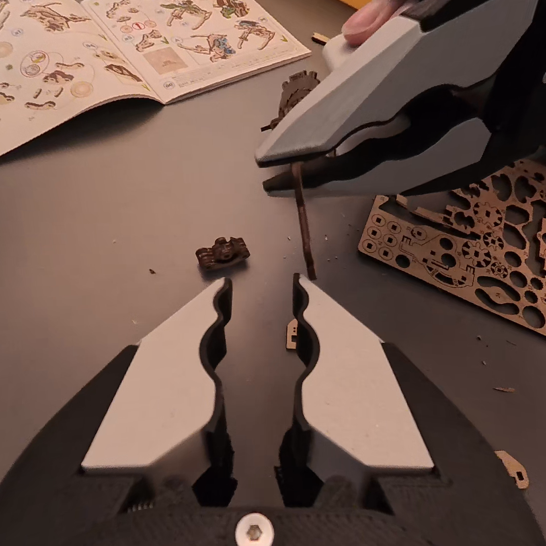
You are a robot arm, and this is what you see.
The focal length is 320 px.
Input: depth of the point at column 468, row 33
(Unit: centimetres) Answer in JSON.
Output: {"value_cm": 11.8}
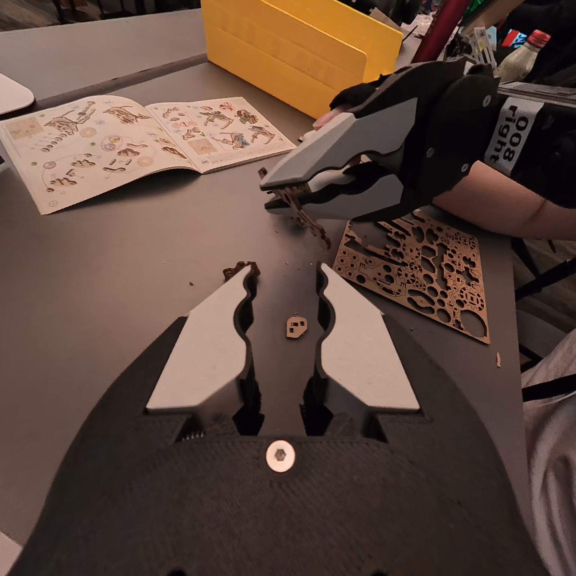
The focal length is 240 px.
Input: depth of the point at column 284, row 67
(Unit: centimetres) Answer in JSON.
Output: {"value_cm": 37.3}
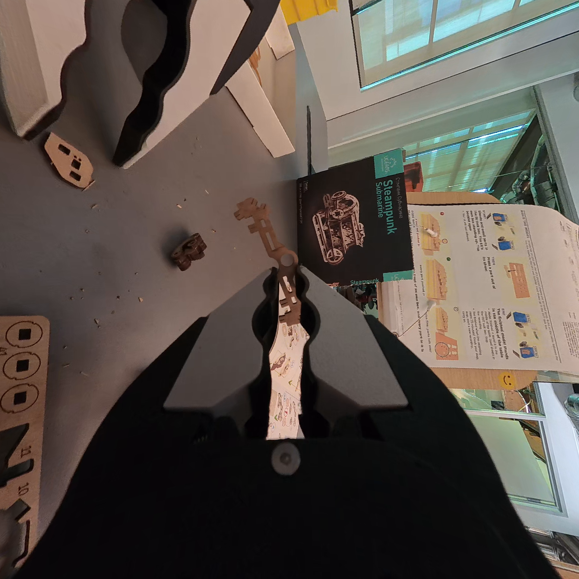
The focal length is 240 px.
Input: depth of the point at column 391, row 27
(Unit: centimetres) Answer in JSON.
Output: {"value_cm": 235.4}
